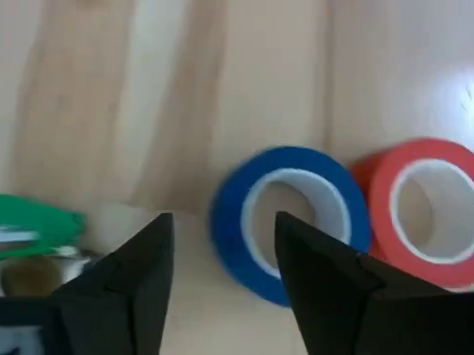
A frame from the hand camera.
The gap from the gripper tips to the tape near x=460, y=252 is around 9.7 cm.
